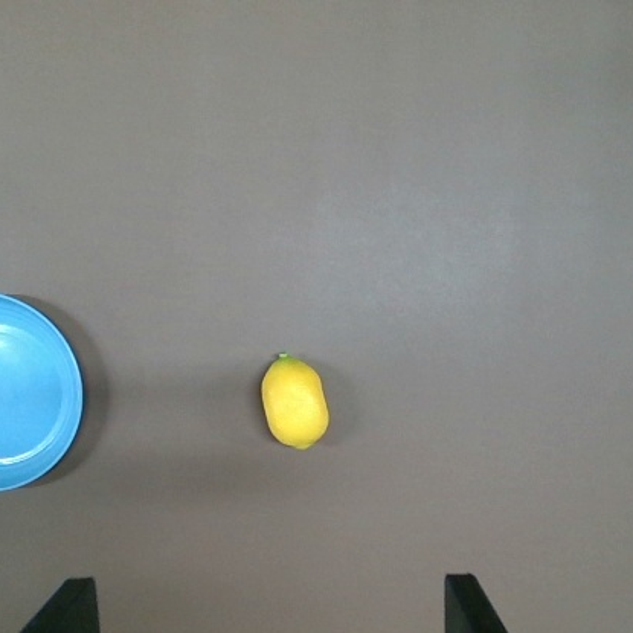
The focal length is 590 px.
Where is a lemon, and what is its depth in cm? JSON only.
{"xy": [296, 411], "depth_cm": 54.6}
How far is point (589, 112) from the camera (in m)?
0.570
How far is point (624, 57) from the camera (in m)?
0.565
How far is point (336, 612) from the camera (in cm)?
62.3
